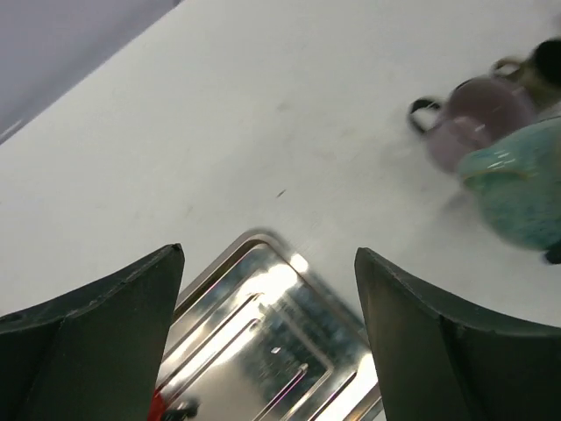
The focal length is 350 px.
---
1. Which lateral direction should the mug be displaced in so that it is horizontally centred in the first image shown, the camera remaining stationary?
left
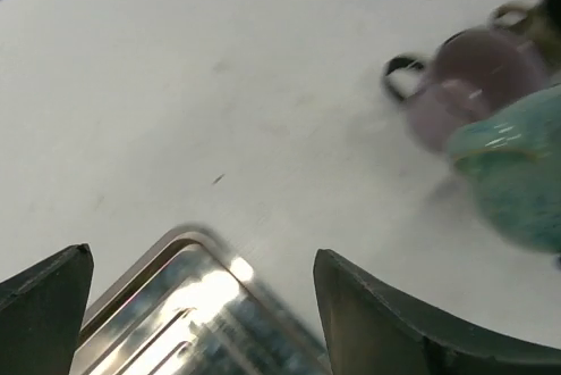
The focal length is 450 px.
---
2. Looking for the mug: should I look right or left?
right
